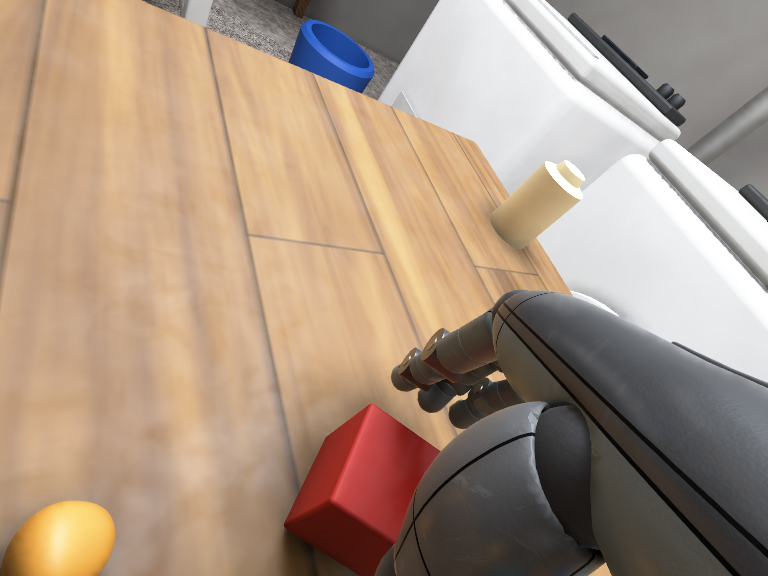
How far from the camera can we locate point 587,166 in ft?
4.557

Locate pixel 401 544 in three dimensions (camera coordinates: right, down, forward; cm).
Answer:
(0.4, 6.1, 9.8)

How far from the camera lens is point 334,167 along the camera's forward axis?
39.2cm

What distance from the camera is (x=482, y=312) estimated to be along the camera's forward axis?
38.7 cm

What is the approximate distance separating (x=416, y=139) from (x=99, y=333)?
444 millimetres

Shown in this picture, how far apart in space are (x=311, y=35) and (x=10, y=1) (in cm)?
172.5

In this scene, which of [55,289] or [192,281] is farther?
[192,281]

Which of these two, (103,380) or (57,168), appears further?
(57,168)

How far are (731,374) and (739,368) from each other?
3.161ft

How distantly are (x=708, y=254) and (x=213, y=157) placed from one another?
0.959m

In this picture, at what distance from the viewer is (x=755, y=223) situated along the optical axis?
817mm

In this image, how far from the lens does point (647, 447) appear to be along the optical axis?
6.4 cm

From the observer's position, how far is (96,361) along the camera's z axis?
7.39 inches

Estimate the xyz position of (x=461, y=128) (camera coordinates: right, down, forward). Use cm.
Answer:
(26.3, -54.2, 139.9)

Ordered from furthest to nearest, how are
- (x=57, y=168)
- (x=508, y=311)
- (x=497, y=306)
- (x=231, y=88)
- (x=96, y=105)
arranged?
(x=231, y=88) > (x=96, y=105) > (x=57, y=168) > (x=497, y=306) > (x=508, y=311)

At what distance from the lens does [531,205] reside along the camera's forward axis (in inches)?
18.66

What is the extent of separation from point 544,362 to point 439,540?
46 millimetres

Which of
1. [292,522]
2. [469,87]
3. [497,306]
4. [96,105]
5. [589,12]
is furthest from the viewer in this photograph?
[589,12]

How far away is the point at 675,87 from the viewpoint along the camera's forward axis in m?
1.894

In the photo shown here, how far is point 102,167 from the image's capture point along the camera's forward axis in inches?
9.82

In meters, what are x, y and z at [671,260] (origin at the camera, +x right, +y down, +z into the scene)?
(0.624, -0.060, 0.894)

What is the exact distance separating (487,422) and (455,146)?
0.572 meters
